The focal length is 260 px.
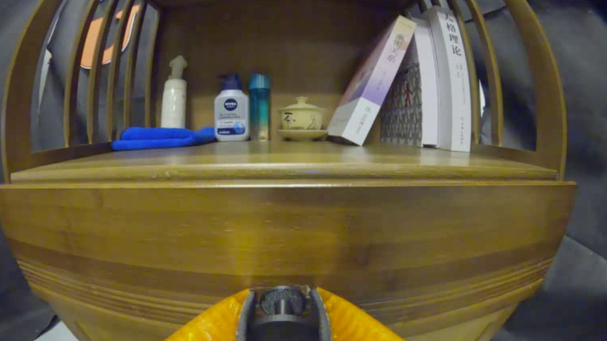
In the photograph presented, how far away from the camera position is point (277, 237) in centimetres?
13.2

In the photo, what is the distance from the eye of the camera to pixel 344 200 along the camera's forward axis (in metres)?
0.133

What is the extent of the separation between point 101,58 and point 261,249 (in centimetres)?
37.5

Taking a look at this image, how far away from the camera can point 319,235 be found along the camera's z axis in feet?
0.440

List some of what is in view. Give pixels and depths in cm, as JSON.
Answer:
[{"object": "folded blue cloth", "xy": [160, 137], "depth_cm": 32.7}, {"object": "saucer", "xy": [302, 135], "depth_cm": 40.5}, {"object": "slim white pump bottle", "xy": [173, 96], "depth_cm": 40.4}, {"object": "round dark drawer knob", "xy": [282, 322], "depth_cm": 9.4}, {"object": "teal cylindrical container", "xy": [258, 106], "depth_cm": 44.7}, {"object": "pale book", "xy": [372, 84], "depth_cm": 30.5}]

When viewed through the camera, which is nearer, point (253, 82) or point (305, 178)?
point (305, 178)

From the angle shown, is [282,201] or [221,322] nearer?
[221,322]

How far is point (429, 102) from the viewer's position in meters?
0.326

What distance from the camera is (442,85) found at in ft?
1.025

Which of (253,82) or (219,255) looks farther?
(253,82)

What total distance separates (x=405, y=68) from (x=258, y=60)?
269 millimetres

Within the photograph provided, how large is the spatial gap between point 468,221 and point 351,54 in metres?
0.439

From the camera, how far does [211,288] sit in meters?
0.132

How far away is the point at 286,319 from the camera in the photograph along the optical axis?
94mm

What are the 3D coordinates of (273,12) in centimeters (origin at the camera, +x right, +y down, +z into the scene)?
(-5.3, -37.5, 42.9)

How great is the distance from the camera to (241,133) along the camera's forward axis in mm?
436

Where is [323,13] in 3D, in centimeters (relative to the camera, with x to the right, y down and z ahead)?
(4.9, -37.7, 43.8)

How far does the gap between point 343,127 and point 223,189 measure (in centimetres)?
23.6
